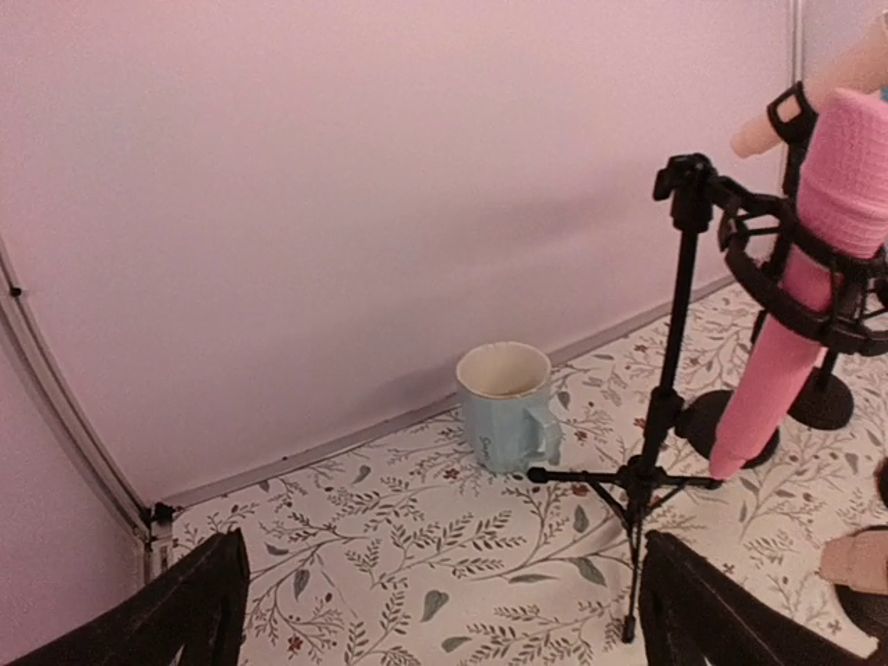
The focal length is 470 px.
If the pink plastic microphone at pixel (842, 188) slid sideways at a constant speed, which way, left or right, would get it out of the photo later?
left
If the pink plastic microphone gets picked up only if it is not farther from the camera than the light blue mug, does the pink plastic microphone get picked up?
yes
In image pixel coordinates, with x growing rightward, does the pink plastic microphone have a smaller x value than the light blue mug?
no
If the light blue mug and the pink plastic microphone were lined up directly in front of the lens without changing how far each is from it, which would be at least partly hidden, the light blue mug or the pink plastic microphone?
the light blue mug
